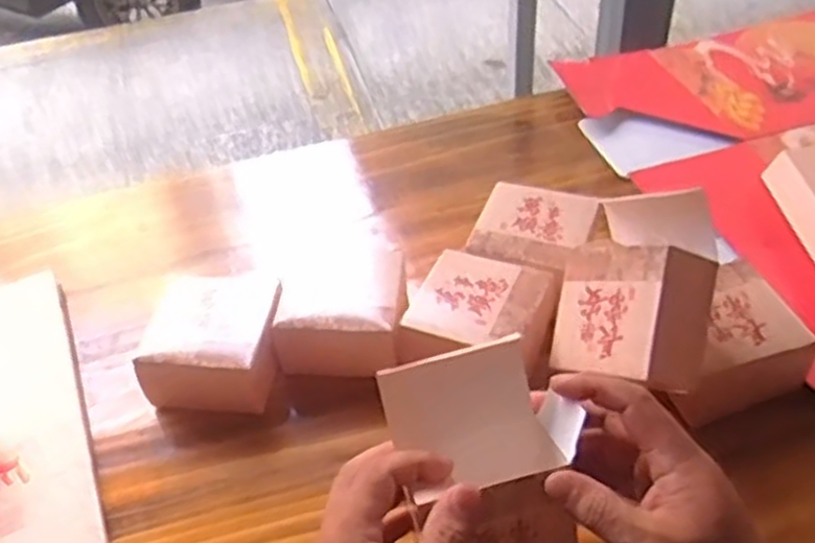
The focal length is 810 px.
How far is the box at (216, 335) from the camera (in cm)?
57.7
